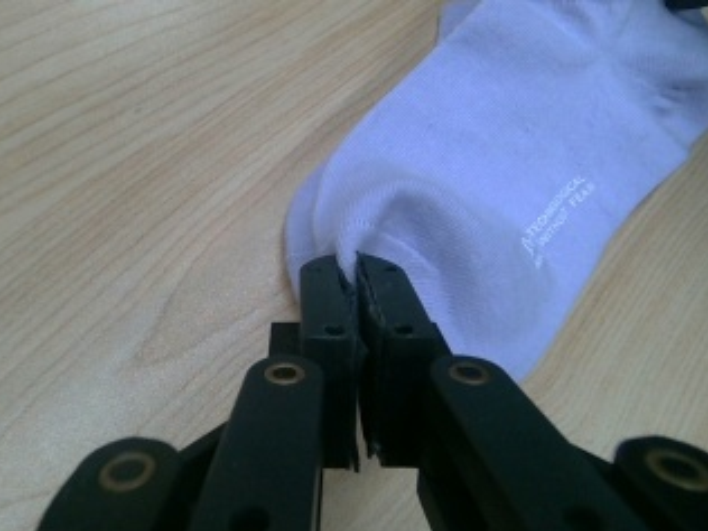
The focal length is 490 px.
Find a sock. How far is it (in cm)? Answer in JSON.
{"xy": [485, 180], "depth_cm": 14.4}
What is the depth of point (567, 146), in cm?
16.2
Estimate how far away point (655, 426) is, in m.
0.139
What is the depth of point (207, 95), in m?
0.154
